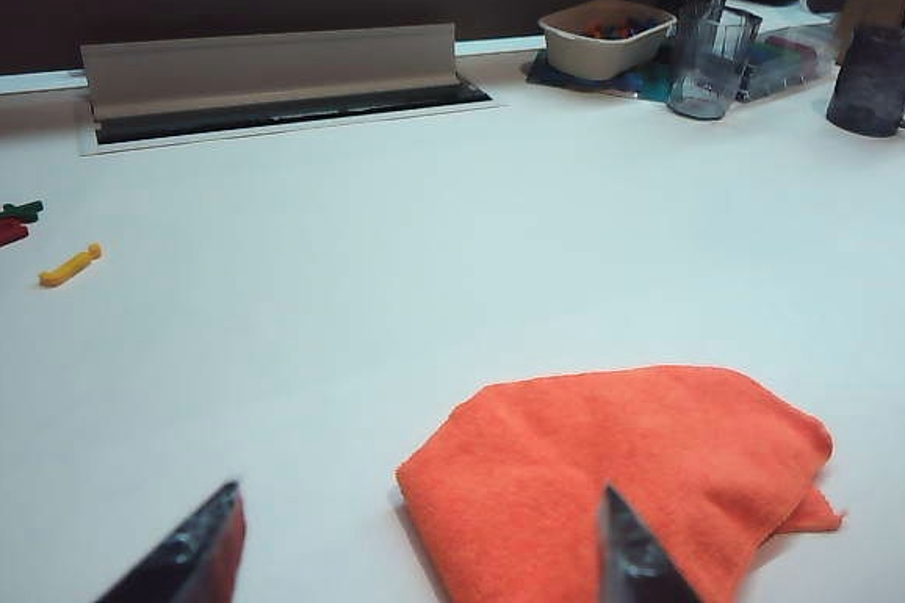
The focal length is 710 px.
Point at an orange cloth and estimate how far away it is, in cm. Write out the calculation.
Location: (631, 476)
Edge pixels: (396, 483), (818, 483)
Size in the image = 818 − 396 = 422 px
Actual size ≈ 20.2 cm
Depth = focal length × actual size ÷ size in the image = 710 × 20.2 ÷ 422 = 34.0 cm
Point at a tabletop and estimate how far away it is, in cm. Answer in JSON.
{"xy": [443, 243], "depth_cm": 50.4}
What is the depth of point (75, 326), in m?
0.401
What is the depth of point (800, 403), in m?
0.394
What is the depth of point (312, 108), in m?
0.688
